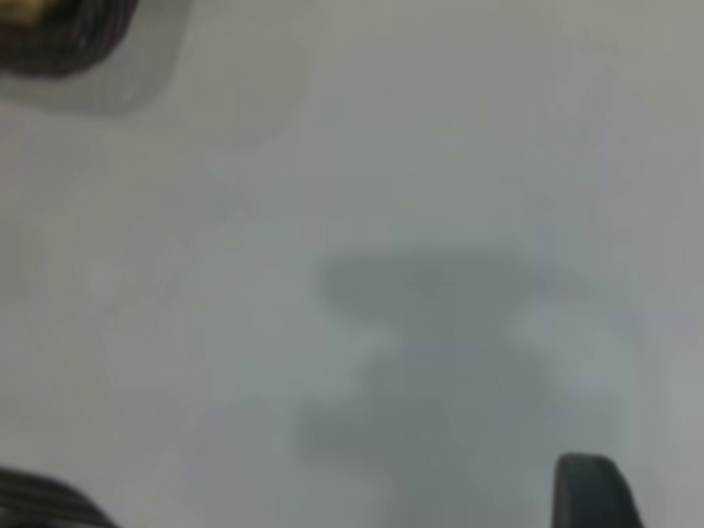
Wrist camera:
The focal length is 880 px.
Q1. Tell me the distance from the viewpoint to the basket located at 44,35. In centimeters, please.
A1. approx. 35.7 centimeters

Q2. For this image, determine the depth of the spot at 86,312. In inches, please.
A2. approx. 16.9 inches

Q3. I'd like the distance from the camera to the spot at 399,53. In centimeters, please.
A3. approx. 44.2 centimeters

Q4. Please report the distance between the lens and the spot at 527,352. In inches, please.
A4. approx. 17.4 inches

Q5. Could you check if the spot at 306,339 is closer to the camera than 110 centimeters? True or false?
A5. true

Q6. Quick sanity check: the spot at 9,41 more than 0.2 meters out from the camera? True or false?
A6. true

